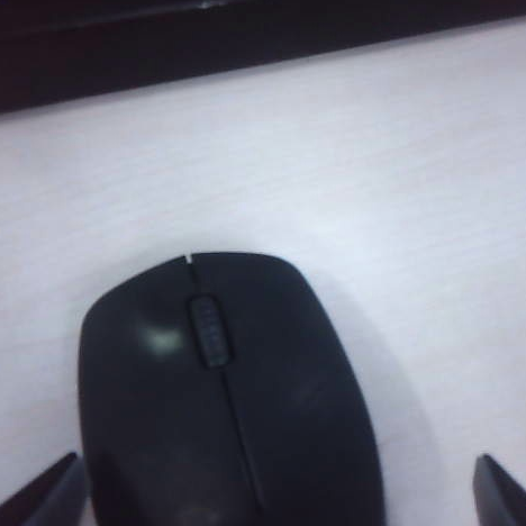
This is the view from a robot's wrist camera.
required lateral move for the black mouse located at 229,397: left
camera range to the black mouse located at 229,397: 4 in
